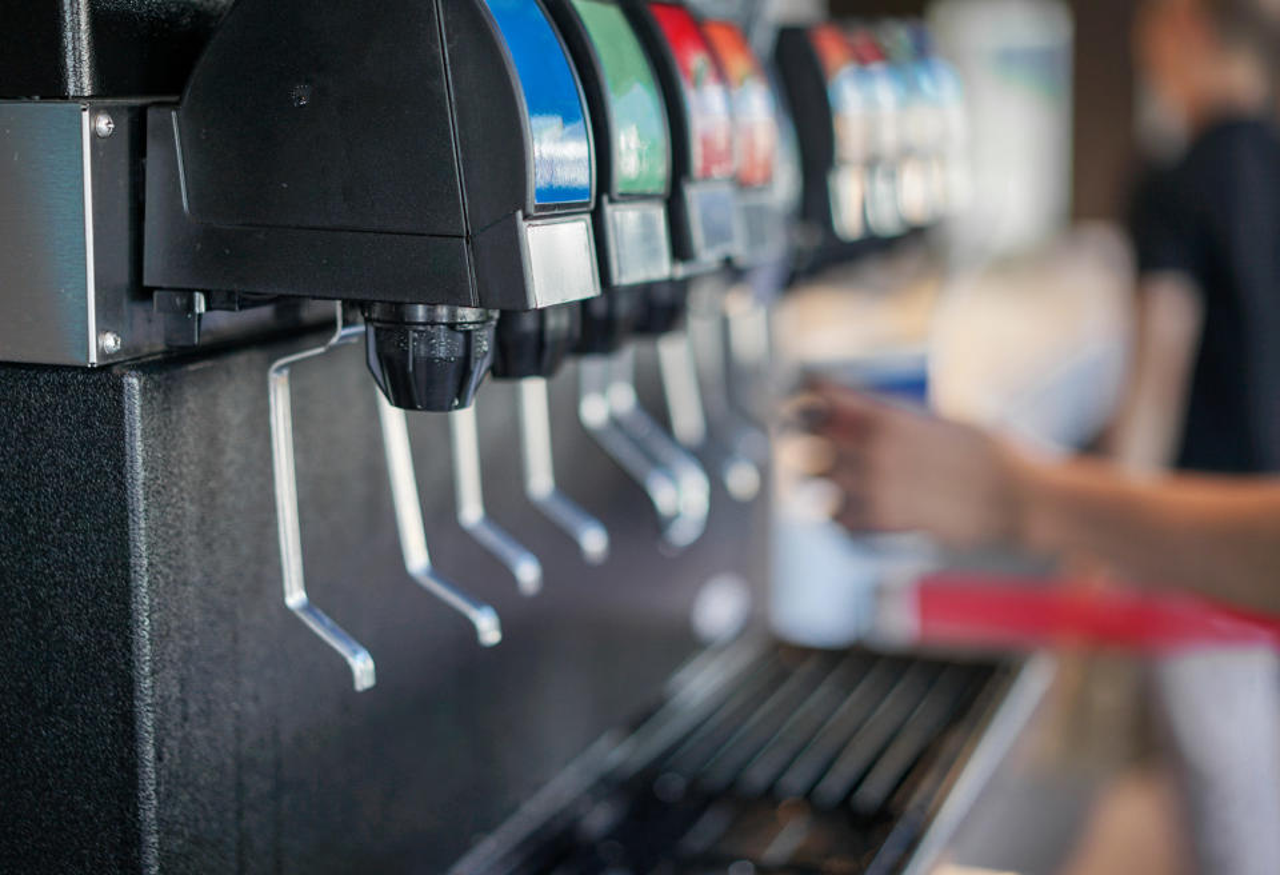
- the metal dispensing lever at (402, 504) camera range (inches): 40.3
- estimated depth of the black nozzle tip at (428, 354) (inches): 35.0
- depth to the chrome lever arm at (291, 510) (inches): 37.7
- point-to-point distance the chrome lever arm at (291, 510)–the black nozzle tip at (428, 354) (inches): 4.3
